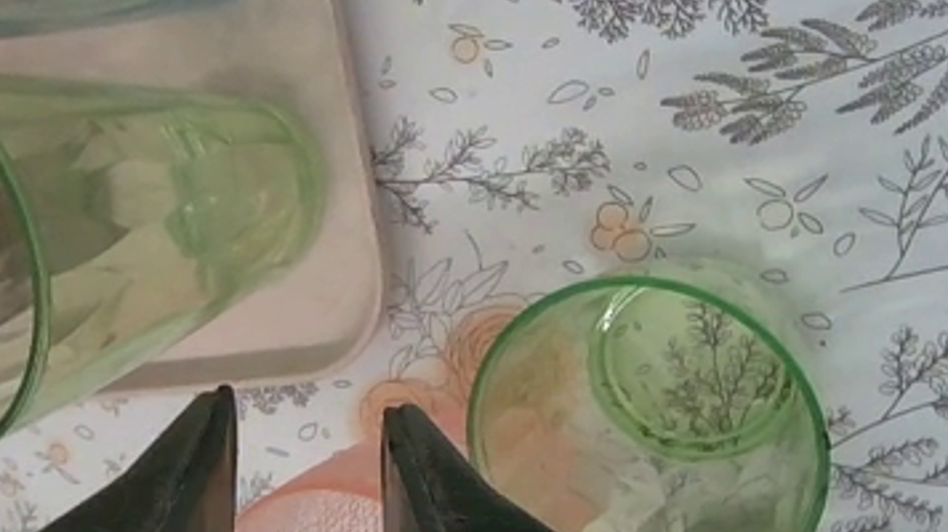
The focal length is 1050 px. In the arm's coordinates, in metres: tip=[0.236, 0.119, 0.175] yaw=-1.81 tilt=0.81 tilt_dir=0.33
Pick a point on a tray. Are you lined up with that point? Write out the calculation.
Tray: at (275, 46)
Spot straight below the gripper: (608, 252)
Offset right in the picture ≈ -0.102 m
Offset up in the picture ≈ 0.056 m
Picture right, in the arm's axes = (cos(yaw), sin(yaw)) = (cos(-1.81), sin(-1.81)) = (-0.237, -0.972)
Picture up, in the arm's axes = (-sin(yaw), cos(yaw)) = (0.972, -0.237)
Move = offset right × picture right + offset up × picture up = -0.102 × (-0.237, -0.972) + 0.056 × (0.972, -0.237) = (0.079, 0.086) m
New position = tip + move = (0.236, 0.119) + (0.079, 0.086) = (0.315, 0.205) m
Length of the move = √(0.079² + 0.086²) = 0.117 m
Lined up (within 0.02 m)? 0.117 ≥ 0.02, so no
